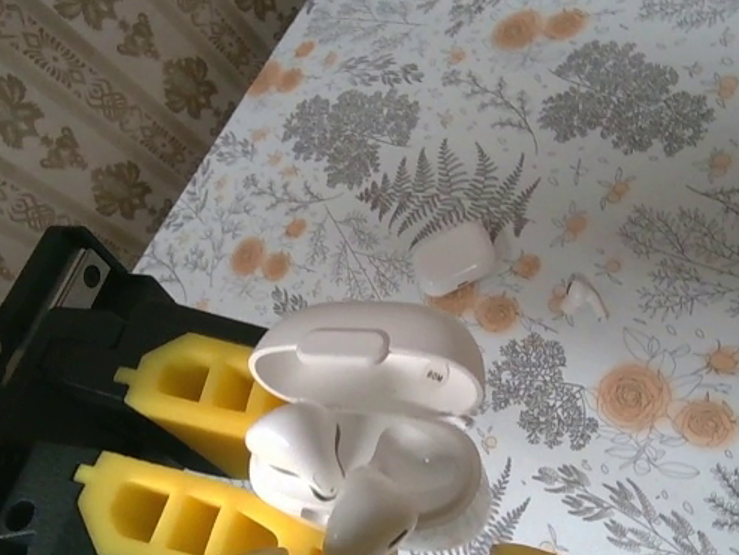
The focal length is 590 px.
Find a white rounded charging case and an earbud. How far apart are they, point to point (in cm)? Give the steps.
White rounded charging case: at (394, 368), depth ≈ 9.9 cm
Earbud: at (296, 439), depth ≈ 10.1 cm
Gap across the image ≈ 2.1 cm
Depth gap = 10.1 - 9.9 = 0.2 cm
Straight-line distance = √(gap across the image² + depth gap²) = √(2.1² + 0.2²) = 2.1 cm
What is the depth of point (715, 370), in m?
0.335
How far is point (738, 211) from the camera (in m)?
0.357
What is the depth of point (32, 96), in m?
0.558
